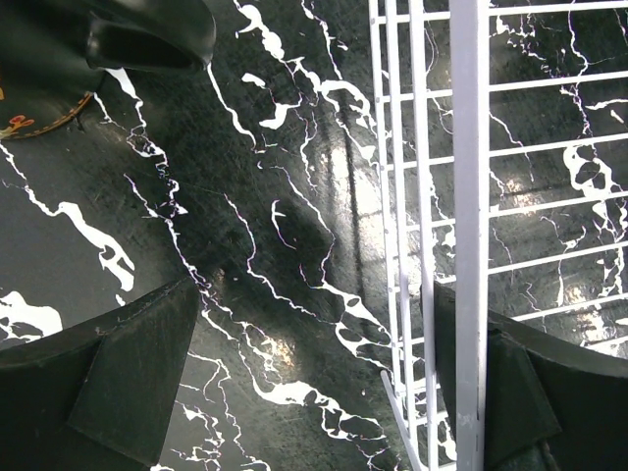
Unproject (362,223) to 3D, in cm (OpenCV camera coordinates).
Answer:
(2.6, -0.9, 20.8)

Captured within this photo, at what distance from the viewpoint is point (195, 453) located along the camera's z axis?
216 millimetres

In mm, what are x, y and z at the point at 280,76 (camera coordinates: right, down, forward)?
(-17, -81, 188)

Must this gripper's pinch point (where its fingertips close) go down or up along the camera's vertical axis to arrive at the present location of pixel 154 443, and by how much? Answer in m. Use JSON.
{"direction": "down", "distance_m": 0.039}

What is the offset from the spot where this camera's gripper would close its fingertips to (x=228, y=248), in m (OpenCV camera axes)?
(-0.043, -0.014, 0.050)

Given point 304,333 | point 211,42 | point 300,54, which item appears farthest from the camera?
point 304,333

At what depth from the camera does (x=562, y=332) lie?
9.51 inches

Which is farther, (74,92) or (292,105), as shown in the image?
(292,105)

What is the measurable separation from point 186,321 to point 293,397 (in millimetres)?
111

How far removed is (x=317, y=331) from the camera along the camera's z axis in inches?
8.44

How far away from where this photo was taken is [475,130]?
0.07 meters

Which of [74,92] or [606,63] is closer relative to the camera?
[74,92]

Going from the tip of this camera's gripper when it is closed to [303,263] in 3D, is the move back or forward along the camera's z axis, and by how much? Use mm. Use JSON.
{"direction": "forward", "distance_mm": 57}

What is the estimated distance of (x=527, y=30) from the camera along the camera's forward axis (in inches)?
8.03

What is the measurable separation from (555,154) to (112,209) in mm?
243

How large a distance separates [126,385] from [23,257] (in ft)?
0.45

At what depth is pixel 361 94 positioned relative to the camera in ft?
0.64

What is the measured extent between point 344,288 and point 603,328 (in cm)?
17.7

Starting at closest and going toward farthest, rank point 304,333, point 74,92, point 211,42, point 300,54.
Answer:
point 211,42, point 74,92, point 300,54, point 304,333

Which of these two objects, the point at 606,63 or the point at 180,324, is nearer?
the point at 180,324

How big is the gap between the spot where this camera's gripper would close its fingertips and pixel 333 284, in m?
0.06

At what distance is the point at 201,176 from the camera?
191 mm

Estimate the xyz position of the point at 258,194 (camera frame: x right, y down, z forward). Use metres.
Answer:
(-0.029, -0.023, 0.197)

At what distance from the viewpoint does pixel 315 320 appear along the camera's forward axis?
0.21m

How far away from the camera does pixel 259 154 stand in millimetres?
193

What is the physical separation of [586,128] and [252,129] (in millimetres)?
191
